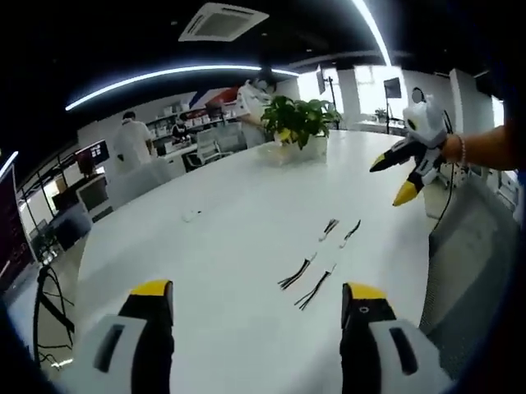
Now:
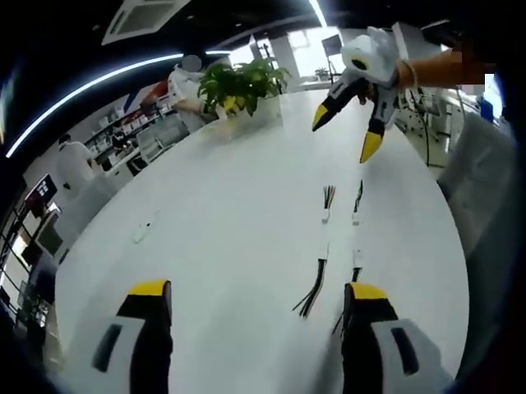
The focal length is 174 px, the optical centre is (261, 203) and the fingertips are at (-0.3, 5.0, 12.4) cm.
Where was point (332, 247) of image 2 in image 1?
[317, 256]
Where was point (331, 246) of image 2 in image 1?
[317, 255]
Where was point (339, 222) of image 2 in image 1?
[329, 242]
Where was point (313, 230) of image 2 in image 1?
[310, 243]
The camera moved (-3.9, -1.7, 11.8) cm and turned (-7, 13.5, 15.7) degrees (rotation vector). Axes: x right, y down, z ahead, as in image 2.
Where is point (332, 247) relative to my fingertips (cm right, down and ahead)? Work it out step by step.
Match in image 1: (317, 256)
Lens distortion: small
With the camera's turn undone = (317, 256) rotated by (7, -13.5, -15.7) degrees = (282, 221)
Shift in x = 282 - 332 = -50 px
Pixels from centre = 282 - 261 = 21 px
Depth = (focal length × move right - pixels from centre × move ahead) / shift = (174 × (-3.9) - 21 × 11.8) / (-50) = (-678.6 - 247.8) / (-50) = -926.4 / (-50) = 18.5 cm
Right of the camera ≈ 8.2 cm
Down from the camera ≈ 5.1 cm
Offset = (right, down, depth) - fingertips = (8.2, 5.1, 18.5) - (-0.3, 5.0, 12.4) = (8.5, 0.1, 6.1) cm
Between the fingers? no
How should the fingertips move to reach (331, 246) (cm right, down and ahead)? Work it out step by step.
Match in image 1: (317, 255)
Lens distortion: small
With the camera's turn undone = (317, 255) rotated by (7, -13.5, -15.7) degrees = (282, 220)
Shift in x = 282 - 331 = -49 px
Pixels from centre = 282 - 261 = 21 px
Depth = (focal length × move right - pixels from centre × move ahead) / shift = (174 × (-3.9) - 21 × 11.8) / (-49) = (-678.6 - 247.8) / (-49) = -926.4 / (-49) = 18.9 cm
Right of the camera ≈ 8.2 cm
Down from the camera ≈ 5.1 cm
Offset = (right, down, depth) - fingertips = (8.2, 5.1, 18.9) - (-0.3, 5.0, 12.4) = (8.5, 0.1, 6.5) cm
Between the fingers? no
